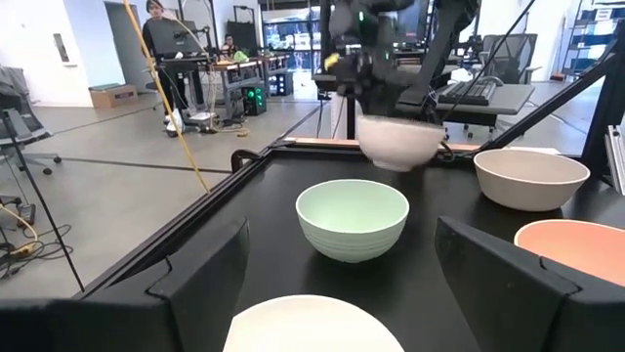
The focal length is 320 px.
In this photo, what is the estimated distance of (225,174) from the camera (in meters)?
3.002

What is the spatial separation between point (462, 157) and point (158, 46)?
13.758 feet

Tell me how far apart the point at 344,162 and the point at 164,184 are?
2547 millimetres

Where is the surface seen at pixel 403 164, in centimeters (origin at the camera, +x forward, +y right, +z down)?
(57.7, 16.2, -2.6)

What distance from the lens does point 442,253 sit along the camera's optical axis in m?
0.102

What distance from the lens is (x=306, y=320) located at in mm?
273

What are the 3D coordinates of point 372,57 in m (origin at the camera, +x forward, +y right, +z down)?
(0.545, 0.099, -0.210)

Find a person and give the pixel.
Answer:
[154, 10]

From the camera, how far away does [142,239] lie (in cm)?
206.3

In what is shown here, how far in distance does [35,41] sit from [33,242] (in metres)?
4.979

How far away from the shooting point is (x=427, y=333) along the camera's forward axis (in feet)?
1.047

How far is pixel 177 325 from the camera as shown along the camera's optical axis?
0.204 ft

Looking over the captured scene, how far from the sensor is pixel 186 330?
6.6 centimetres

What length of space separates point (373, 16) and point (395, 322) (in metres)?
0.477

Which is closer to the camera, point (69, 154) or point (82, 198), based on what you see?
point (82, 198)

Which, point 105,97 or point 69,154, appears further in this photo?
point 105,97

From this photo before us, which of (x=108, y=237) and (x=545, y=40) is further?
(x=545, y=40)

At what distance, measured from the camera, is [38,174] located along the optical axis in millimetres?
3197
